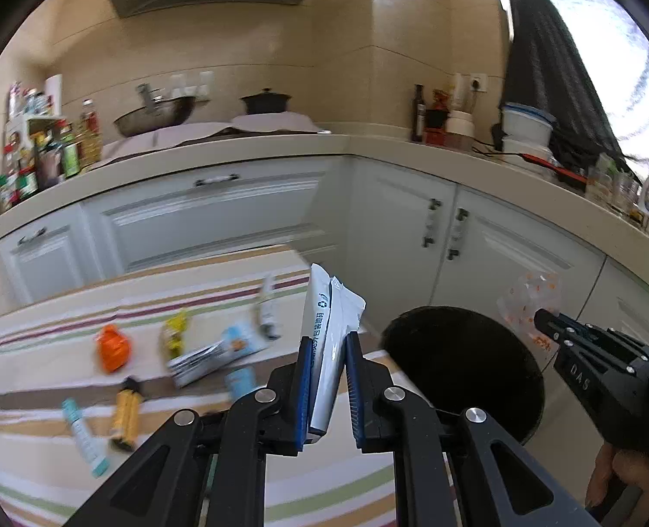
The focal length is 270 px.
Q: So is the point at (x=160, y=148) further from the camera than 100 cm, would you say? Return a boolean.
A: false
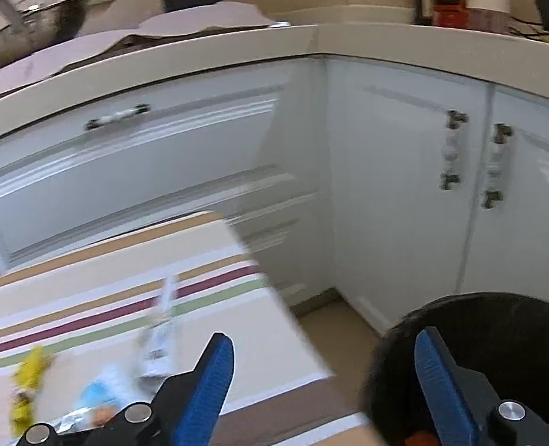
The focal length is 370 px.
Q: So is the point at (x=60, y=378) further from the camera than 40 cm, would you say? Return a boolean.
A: false
